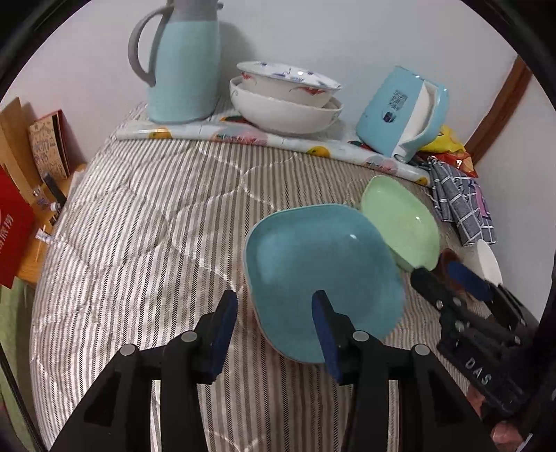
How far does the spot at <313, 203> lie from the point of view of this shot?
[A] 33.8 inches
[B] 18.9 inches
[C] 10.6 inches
C
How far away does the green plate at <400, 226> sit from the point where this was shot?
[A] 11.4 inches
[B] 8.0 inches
A
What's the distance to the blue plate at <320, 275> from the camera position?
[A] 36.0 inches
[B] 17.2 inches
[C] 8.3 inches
C
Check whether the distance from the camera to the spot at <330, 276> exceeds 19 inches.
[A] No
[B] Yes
A
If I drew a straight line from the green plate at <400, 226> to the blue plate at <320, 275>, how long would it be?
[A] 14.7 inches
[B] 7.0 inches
B
